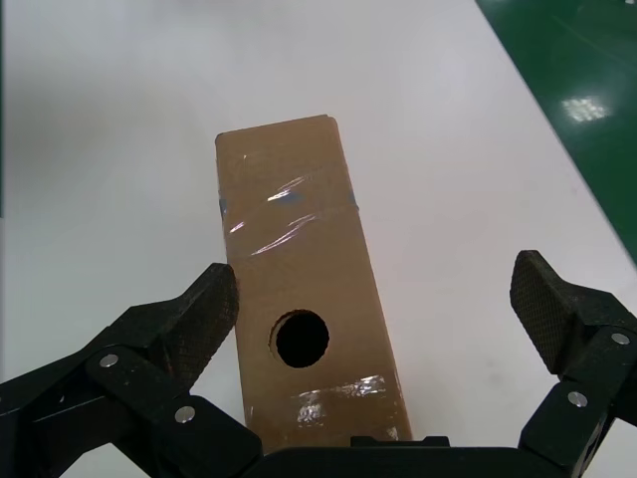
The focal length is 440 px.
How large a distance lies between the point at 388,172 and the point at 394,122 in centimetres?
5.7

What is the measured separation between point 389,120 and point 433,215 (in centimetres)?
10.7

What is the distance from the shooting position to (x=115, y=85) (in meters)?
0.449

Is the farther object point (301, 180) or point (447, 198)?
point (447, 198)

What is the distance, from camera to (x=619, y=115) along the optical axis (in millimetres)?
414

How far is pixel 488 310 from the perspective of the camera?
1.147ft

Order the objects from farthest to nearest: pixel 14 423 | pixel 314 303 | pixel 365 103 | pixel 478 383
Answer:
pixel 365 103, pixel 478 383, pixel 314 303, pixel 14 423

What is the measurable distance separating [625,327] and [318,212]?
0.103 m

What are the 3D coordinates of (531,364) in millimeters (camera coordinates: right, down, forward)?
(170, 100, 331)

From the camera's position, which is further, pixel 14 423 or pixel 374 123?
pixel 374 123

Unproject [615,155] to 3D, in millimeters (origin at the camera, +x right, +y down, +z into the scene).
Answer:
(286, -80, 397)

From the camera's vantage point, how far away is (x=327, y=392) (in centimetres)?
13.0

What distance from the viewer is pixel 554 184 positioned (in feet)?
1.277

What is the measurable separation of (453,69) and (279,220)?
36.1cm

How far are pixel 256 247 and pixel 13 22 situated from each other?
50.2 cm

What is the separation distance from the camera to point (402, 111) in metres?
0.425

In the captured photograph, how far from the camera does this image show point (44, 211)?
1.307 feet

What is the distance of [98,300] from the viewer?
0.365m

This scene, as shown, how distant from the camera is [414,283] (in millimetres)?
361

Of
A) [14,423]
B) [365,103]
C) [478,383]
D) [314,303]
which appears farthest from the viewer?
[365,103]

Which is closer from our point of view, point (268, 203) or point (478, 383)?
point (268, 203)

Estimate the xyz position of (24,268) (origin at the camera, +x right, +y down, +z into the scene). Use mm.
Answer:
(-245, 25, 378)

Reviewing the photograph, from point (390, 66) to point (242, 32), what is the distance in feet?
0.536
